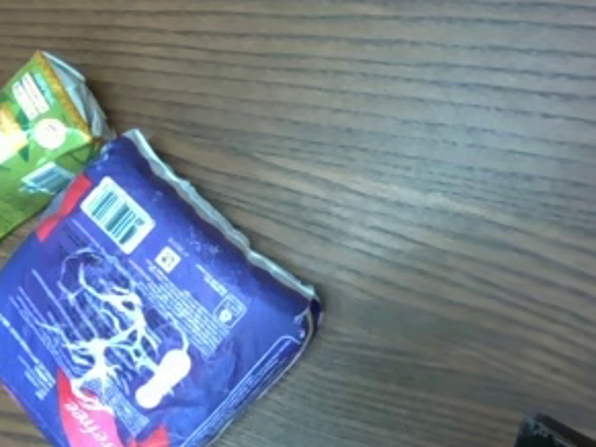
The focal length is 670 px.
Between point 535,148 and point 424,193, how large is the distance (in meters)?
0.050

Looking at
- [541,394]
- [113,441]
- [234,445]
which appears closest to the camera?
[113,441]

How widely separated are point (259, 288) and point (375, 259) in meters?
0.072

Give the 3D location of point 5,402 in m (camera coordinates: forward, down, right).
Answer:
(0.353, 0.101, -0.164)

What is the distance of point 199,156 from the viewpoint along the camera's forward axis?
0.337 metres

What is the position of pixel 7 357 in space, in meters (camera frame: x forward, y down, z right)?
(0.288, 0.062, -0.133)

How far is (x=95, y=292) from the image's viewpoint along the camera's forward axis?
27.9 cm

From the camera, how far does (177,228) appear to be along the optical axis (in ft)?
0.918

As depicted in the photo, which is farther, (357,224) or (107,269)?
(357,224)

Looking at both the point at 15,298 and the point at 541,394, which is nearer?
the point at 15,298

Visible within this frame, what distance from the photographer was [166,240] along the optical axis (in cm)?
28.0

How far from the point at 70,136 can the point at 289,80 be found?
0.363 ft

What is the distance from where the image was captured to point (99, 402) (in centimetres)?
28.0

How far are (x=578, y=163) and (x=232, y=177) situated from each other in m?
0.155

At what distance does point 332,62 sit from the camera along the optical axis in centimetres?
32.8

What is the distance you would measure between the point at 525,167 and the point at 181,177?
160 millimetres

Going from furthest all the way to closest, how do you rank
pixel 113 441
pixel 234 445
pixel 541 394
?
pixel 234 445 > pixel 541 394 > pixel 113 441

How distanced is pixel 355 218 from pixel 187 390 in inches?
4.49

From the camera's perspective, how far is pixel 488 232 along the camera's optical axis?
0.317m

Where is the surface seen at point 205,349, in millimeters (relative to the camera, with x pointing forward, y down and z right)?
(274, 52, -39)

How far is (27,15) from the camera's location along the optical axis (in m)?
0.354

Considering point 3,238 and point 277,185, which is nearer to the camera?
point 277,185

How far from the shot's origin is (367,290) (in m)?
0.324
